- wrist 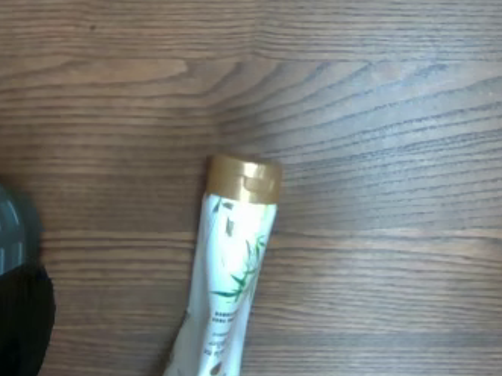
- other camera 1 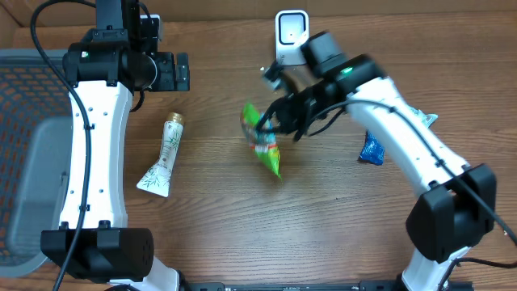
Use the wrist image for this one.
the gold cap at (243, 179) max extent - 4.6 centimetres.
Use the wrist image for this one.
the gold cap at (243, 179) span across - 2.7 centimetres.
